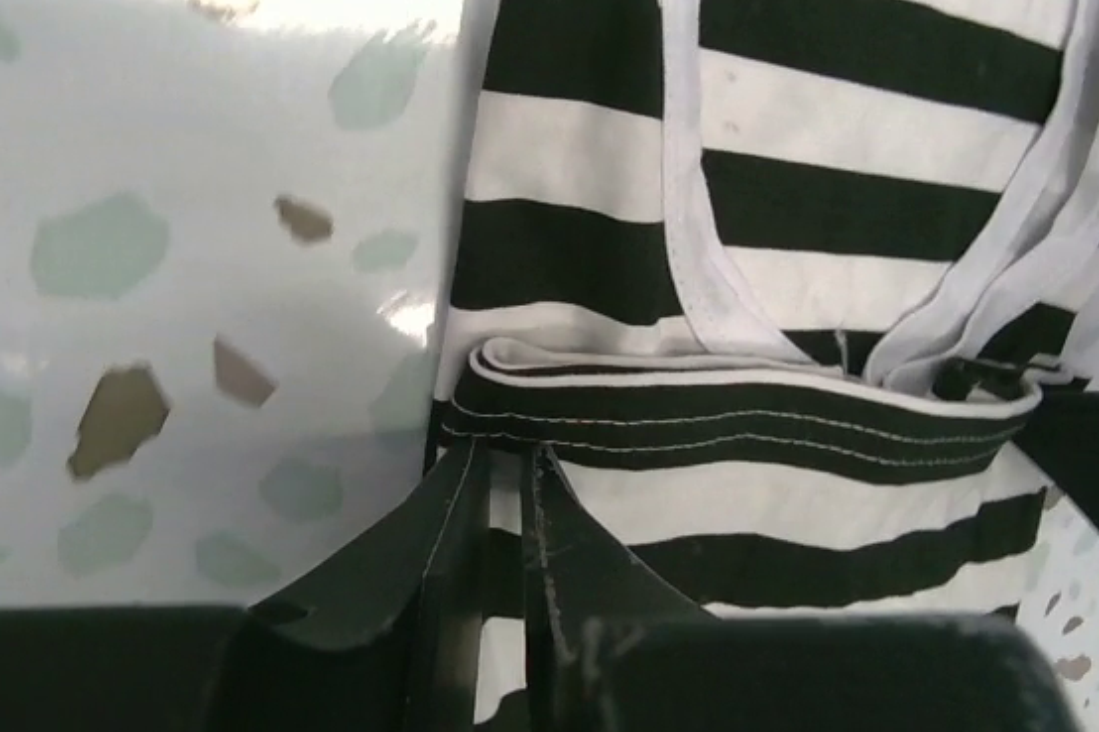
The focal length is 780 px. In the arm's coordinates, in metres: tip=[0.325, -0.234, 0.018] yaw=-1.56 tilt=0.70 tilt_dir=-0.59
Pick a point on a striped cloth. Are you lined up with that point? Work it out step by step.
Striped cloth: at (818, 151)
Going straight down, the gripper lands at: (499, 451)
Offset right in the picture: about 0.081 m
Offset up in the picture: about 0.055 m
Picture right, in the arm's axes = (cos(yaw), sin(yaw)) = (cos(-1.56), sin(-1.56)) = (0.011, -1.000)
Picture up, in the arm's axes = (-sin(yaw), cos(yaw)) = (1.000, 0.011)
Move = offset right * picture right + offset up * picture up = 0.081 * (0.011, -1.000) + 0.055 * (1.000, 0.011) = (0.056, -0.080) m
Target = tip + move = (0.325, -0.234) + (0.056, -0.080) = (0.381, -0.314) m
Length of the move = sqrt(0.056^2 + (-0.080)^2) = 0.098 m
Lined up (within 0.02 m)? 0.098 >= 0.02, so no
